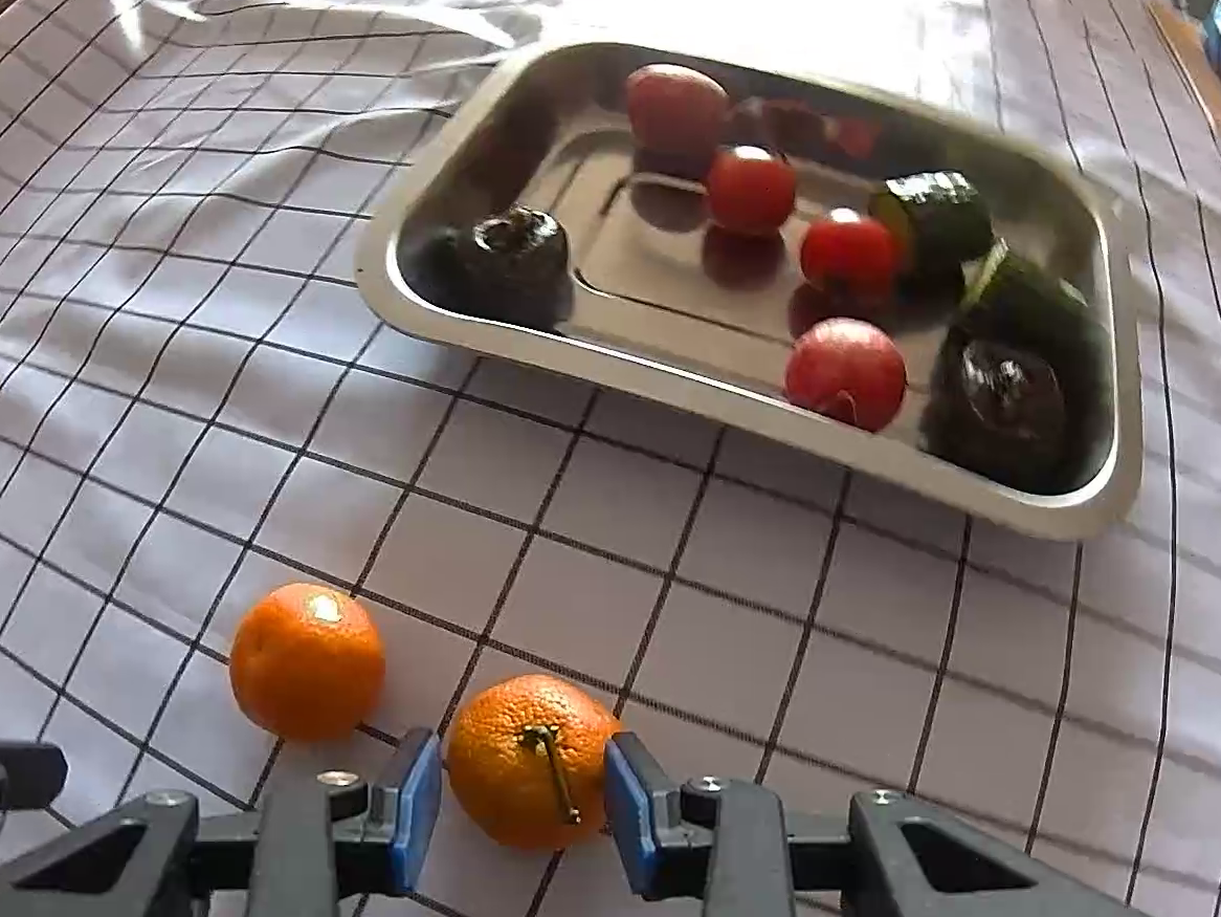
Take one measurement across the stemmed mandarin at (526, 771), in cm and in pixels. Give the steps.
Physical size ≈ 4.1 cm
Endpoints: (512, 848), (544, 673)
Size in pixels = √((544 − 512)² + (848 − 673)²) = 178 px
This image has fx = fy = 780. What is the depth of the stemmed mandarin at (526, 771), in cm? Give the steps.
Distance from the camera = focal length × physical size ÷ size in pixels = 780 × 4.1 ÷ 178 = 18.0 cm
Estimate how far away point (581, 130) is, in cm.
29.5
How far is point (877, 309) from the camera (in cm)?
24.5
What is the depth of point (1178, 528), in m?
0.199
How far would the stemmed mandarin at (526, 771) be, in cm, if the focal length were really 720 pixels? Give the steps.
Distance from the camera = focal length × physical size ÷ size in pixels = 720 × 4.1 ÷ 178 = 16.6 cm
